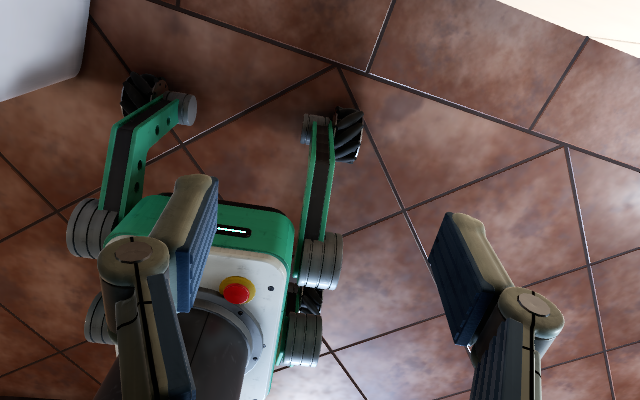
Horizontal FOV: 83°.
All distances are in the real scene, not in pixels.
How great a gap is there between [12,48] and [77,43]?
0.166m

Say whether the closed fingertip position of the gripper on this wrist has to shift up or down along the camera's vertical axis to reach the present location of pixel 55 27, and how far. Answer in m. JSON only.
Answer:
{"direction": "up", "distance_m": 0.297}

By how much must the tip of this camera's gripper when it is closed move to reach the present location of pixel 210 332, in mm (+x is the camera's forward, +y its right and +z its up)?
(320, -138, -151)

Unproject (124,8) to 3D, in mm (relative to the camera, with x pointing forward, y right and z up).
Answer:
(672, -361, 354)

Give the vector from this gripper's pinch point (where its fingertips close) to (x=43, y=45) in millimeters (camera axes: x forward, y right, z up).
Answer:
(463, -452, 262)

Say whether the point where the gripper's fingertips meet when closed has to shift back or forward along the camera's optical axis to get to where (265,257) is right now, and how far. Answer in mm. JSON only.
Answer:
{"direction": "forward", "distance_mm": 331}

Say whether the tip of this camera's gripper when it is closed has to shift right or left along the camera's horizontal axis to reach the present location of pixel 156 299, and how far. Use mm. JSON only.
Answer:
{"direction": "left", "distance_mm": 37}

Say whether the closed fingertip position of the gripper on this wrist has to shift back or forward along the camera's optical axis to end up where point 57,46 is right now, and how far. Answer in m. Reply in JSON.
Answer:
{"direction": "forward", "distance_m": 0.499}

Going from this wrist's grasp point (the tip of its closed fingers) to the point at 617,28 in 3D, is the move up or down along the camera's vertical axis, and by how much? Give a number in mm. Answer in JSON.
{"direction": "up", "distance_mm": 216}

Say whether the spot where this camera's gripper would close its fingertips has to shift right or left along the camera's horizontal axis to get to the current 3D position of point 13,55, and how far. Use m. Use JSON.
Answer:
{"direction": "left", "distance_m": 0.454}

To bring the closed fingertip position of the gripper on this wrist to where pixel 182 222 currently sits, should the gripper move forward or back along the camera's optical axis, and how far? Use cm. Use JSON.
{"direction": "back", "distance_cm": 2.9}

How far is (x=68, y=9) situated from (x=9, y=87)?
0.170m

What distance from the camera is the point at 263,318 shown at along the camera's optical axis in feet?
1.647

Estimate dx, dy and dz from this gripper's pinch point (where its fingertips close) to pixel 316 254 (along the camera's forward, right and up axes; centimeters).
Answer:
(40.8, -0.9, -6.9)

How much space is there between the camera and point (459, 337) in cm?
10.4

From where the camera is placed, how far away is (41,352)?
112.6 centimetres

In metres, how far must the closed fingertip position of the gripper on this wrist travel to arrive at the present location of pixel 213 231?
0.041

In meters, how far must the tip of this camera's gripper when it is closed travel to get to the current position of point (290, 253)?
0.380

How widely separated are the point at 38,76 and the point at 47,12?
10.5cm

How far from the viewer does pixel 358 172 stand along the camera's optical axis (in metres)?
0.831
